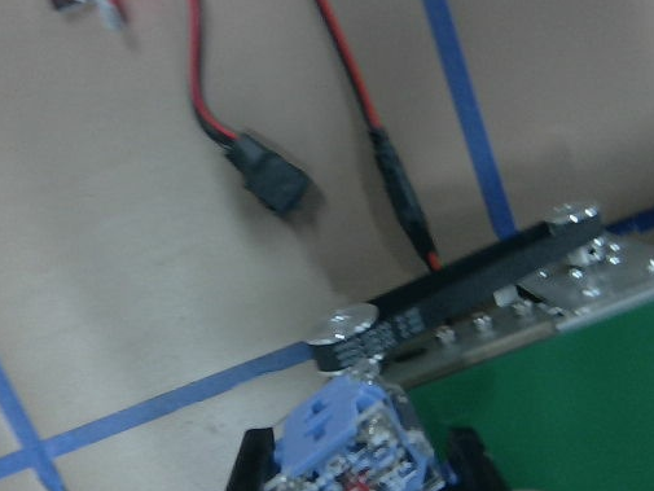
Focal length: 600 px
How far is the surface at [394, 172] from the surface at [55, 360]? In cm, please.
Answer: 17.4
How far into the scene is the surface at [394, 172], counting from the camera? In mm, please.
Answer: 258
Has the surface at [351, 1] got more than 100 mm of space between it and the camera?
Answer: Yep
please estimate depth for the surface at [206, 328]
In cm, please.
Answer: 27.2
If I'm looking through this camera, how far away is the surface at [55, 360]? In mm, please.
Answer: 269
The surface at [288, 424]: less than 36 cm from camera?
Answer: Yep
